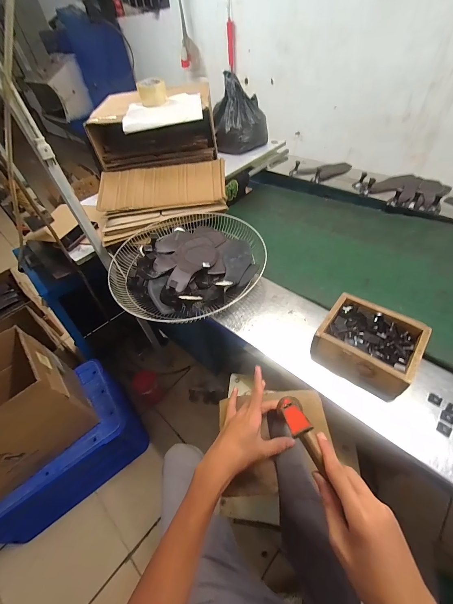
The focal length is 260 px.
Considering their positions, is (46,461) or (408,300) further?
(46,461)

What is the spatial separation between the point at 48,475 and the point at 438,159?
7.809ft

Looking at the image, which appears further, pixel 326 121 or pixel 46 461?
pixel 326 121

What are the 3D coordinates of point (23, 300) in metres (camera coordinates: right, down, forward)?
(-1.231, -0.006, 1.550)

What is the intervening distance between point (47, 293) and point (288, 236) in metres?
0.912

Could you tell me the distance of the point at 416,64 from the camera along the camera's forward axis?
1.253 m

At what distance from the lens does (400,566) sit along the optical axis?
0.793ft

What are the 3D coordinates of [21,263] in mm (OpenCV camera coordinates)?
(-867, -162, 1079)

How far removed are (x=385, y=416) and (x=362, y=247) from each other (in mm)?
489

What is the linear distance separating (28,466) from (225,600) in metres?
0.798

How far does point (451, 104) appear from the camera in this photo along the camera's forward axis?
127.2 centimetres

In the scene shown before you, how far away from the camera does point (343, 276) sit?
735 mm

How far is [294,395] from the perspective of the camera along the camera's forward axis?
47.9 cm

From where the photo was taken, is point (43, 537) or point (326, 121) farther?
point (326, 121)

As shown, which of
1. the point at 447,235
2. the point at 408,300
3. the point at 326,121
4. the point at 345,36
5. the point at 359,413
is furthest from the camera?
the point at 326,121

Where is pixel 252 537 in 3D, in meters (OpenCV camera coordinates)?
(0.100, 0.901, 0.976)

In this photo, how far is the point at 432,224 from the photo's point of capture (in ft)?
2.728

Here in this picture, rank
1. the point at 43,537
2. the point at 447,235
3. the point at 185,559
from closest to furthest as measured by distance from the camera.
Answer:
the point at 185,559
the point at 447,235
the point at 43,537

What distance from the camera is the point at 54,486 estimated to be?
94.4 centimetres

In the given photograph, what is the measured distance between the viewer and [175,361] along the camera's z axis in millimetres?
1488

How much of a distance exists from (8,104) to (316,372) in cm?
88.3

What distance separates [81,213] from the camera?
2.465 ft

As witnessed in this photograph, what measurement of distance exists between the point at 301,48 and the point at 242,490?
2.190 m
